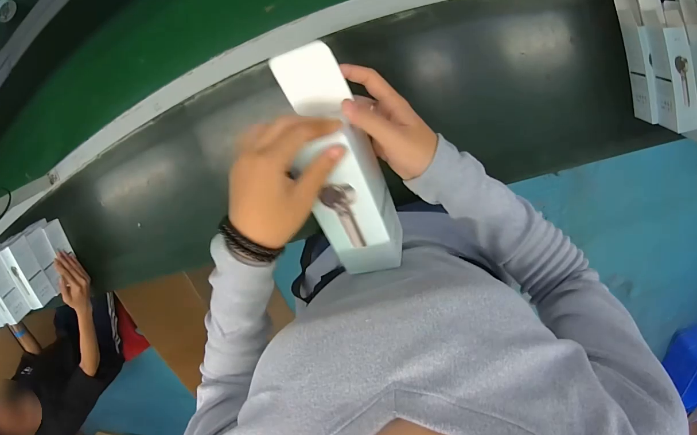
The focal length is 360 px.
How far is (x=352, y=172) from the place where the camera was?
0.30 meters

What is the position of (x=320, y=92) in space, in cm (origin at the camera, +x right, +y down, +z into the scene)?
(-2.5, -11.5, 30.8)

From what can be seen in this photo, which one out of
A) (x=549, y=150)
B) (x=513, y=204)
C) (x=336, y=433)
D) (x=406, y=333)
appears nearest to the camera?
(x=336, y=433)

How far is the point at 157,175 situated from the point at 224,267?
0.43 metres

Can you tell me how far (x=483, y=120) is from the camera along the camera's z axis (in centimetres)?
50.0

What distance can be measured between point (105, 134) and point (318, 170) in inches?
21.43

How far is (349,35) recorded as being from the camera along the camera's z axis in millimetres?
476

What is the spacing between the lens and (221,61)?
0.50 meters

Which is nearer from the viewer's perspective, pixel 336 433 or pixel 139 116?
pixel 336 433

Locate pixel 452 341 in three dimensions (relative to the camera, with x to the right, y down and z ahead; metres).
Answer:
(0.064, 0.075, 0.201)

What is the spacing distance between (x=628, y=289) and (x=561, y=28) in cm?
156.4

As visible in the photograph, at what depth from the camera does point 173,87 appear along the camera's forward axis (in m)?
0.52

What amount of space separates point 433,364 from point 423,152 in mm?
168

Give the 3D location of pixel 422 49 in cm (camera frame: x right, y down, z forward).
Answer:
(11.1, -25.2, 47.8)

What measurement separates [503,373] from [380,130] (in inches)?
7.94

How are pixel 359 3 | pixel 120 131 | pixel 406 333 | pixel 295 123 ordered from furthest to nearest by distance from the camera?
pixel 120 131 > pixel 359 3 > pixel 295 123 > pixel 406 333

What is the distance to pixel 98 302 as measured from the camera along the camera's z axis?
1.03 metres

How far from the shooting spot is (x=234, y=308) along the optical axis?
11.61 inches

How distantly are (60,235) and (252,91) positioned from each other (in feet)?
2.07

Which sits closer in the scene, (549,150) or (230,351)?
(230,351)

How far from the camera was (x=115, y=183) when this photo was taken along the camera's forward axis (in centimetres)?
60.8

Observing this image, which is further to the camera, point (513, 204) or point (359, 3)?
point (359, 3)

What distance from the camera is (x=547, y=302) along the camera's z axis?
0.31 m
